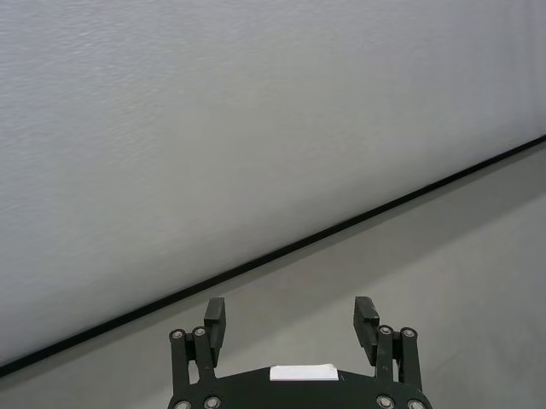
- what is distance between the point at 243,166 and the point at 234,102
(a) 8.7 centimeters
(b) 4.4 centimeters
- (a)
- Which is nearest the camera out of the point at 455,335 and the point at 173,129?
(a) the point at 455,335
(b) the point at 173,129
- (b)
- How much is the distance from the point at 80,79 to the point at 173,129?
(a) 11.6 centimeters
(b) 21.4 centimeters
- (a)
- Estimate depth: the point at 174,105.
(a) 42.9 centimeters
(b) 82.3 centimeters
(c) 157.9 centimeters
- (a)
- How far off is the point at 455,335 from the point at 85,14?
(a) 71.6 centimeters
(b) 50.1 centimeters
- (a)
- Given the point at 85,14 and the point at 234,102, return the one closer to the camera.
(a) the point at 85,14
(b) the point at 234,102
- (a)
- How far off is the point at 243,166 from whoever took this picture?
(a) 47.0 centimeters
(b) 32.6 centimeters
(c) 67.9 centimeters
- (a)
